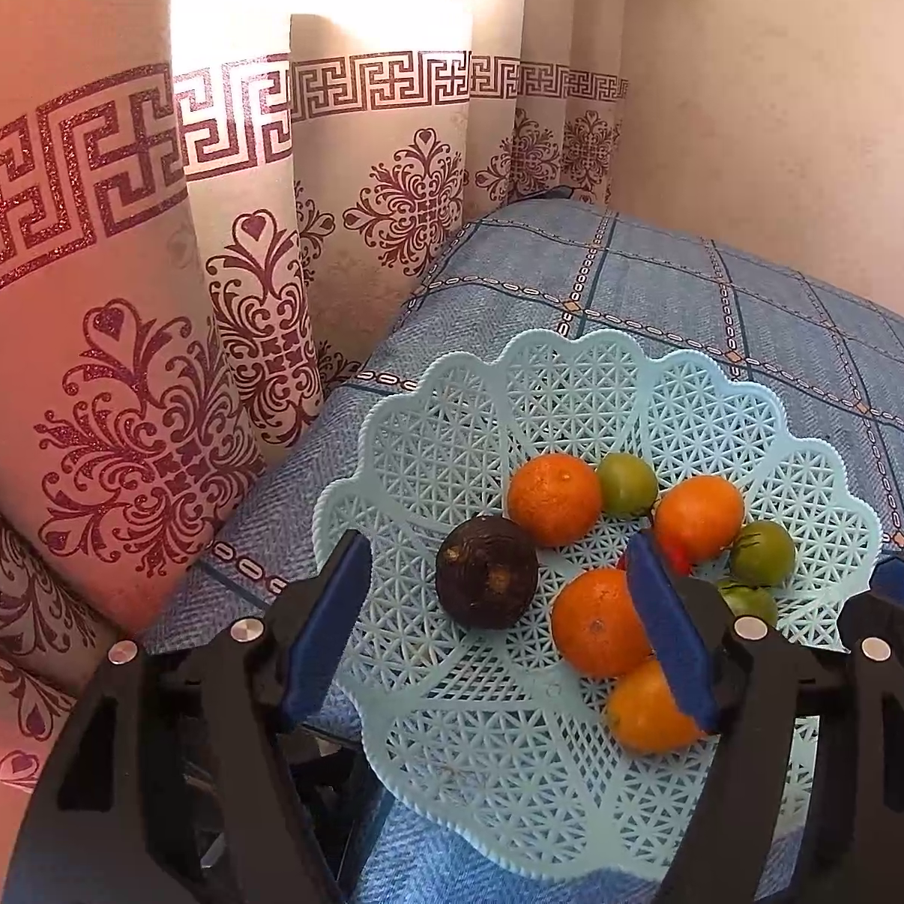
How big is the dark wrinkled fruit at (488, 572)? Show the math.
Real span ≈ 3.7 cm
Endpoints: (435, 572), (537, 572)
Span in the image = 537 - 435 = 102 px
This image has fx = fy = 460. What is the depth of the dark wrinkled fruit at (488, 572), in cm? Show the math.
Distance = focal length * real span / span in the image = 460 * 3.7 / 102 = 16.7 cm
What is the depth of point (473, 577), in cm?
15.2
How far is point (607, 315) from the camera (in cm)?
32.8
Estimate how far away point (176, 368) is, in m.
0.137
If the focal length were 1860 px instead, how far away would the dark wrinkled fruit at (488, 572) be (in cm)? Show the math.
Distance = focal length * real span / span in the image = 1860 * 3.7 / 102 = 67.5 cm
